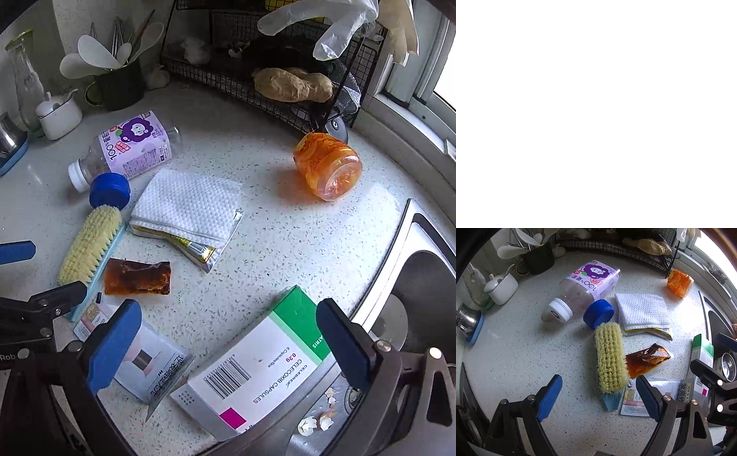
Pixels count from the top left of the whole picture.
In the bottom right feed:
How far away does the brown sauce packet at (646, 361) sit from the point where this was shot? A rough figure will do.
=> Around 14 centimeters.
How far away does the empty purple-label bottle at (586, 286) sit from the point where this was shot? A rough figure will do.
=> Around 13 centimeters.
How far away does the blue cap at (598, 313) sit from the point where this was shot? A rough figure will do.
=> Around 13 centimeters.
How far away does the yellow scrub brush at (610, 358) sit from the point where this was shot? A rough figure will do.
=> Around 12 centimeters.
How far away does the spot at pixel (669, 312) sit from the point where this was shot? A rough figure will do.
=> Around 17 centimeters.
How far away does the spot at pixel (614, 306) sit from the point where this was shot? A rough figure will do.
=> Around 18 centimeters.
